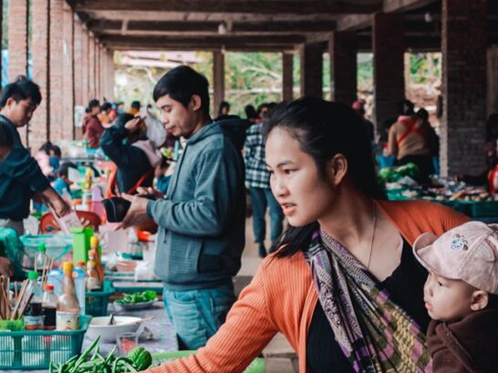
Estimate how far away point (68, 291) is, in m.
3.779
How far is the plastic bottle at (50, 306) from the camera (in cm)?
388.9
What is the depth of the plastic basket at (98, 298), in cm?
441.0
